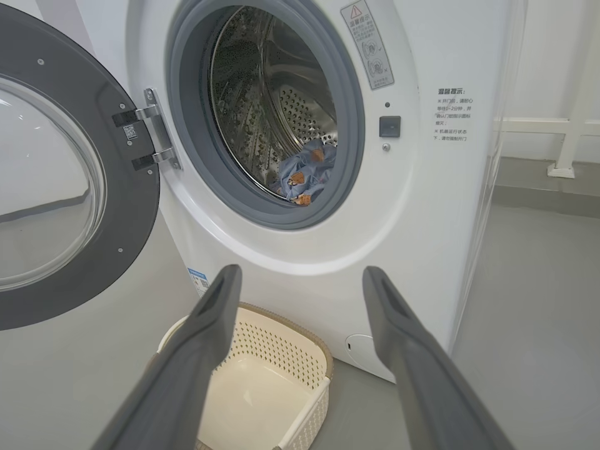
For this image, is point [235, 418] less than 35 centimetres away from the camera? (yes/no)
No.
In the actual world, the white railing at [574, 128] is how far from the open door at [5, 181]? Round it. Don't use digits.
One hundred forty centimetres.
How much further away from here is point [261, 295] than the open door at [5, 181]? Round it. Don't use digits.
Twenty-one centimetres.
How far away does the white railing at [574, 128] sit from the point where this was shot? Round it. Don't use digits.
Ninety-seven centimetres.
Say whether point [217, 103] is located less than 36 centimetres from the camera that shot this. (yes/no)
No.
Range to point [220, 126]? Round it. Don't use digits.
Fifty-nine centimetres.
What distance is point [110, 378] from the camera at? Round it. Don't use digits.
Sixty-four centimetres.
